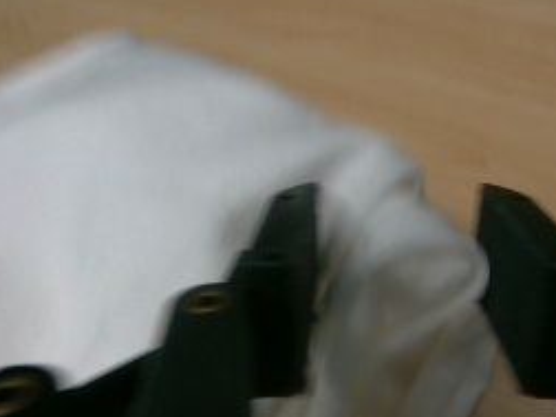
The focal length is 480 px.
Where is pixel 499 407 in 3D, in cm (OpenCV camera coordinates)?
(7.1, 6.4, 14.6)

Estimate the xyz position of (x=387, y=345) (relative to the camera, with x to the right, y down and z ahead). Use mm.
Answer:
(22, 28, 96)

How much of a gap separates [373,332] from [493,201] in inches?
1.39

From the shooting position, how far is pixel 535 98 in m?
0.216

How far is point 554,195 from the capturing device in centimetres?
18.4

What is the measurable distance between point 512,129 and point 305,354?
0.178 meters

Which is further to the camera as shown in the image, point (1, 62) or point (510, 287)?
point (1, 62)

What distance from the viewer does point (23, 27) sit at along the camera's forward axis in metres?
0.385

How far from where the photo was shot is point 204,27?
0.323m

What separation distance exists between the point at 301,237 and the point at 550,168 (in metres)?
0.159

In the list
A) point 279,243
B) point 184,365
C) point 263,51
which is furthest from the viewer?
point 263,51

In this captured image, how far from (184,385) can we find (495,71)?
23.4 cm

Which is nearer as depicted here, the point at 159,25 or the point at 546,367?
the point at 546,367

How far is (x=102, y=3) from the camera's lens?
1.237 feet

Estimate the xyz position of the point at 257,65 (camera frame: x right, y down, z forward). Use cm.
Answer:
(-1.1, -8.4, 28.5)

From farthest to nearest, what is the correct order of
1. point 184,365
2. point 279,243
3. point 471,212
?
1. point 471,212
2. point 279,243
3. point 184,365

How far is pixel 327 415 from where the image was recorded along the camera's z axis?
9.1 cm

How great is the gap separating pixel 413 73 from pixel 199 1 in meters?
0.175

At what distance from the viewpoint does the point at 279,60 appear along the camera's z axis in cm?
28.3

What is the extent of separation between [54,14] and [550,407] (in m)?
0.409

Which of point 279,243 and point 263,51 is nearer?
point 279,243

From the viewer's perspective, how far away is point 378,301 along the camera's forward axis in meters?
0.097

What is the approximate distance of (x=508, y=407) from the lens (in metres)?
0.146
